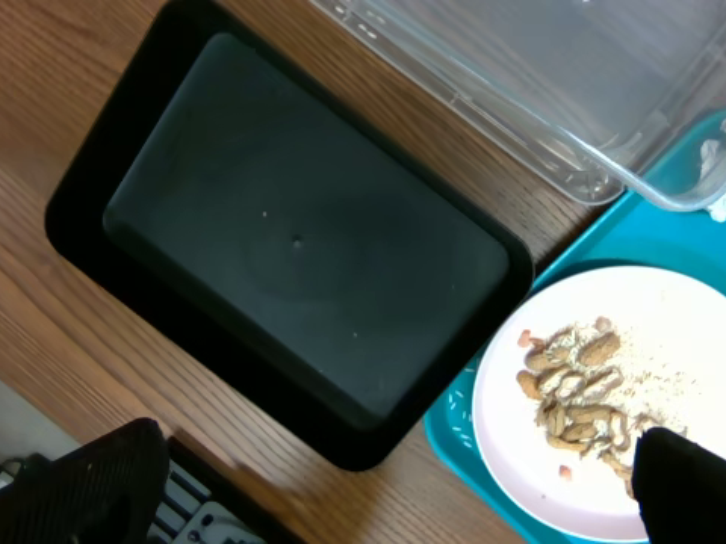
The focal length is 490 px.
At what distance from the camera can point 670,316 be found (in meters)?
0.30

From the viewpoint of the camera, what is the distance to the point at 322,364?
13.78 inches

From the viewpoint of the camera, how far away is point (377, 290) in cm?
33.4

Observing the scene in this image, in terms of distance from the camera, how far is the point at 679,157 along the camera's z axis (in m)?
0.27

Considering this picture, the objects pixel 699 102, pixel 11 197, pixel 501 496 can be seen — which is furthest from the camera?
pixel 11 197

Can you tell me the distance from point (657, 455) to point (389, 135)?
0.876 ft

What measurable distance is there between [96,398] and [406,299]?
0.25m

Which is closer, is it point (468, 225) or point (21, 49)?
point (468, 225)

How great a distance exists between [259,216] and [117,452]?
0.27 meters

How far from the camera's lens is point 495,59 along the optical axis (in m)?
0.30

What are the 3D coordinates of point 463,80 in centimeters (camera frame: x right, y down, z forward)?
(6.3, -11.9, 30.3)

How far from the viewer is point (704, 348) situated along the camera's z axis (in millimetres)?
293

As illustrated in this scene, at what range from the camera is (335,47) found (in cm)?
31.6

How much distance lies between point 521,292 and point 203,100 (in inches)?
9.64

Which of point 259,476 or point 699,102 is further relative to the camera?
point 259,476

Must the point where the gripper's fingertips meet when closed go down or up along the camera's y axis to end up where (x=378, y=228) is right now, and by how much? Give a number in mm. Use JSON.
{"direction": "up", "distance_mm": 62}

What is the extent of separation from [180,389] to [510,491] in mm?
248

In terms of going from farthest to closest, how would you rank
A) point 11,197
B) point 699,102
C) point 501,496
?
point 11,197 → point 501,496 → point 699,102

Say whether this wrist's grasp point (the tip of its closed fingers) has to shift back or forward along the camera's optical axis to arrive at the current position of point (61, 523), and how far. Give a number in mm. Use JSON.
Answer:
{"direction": "back", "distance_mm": 24}

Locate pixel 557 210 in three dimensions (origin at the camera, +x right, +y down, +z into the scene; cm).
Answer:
(12.5, -3.9, 30.7)

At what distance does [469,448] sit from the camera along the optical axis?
1.115 feet

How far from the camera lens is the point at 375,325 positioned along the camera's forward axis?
338 millimetres

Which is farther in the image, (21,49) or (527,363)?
(21,49)

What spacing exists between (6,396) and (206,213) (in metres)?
0.23

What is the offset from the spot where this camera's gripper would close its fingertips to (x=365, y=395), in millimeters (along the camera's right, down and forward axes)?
(-5, 53, 253)

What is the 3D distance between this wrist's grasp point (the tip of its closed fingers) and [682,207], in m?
0.18

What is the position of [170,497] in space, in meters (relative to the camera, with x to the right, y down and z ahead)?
(-0.139, 0.164, 0.365)
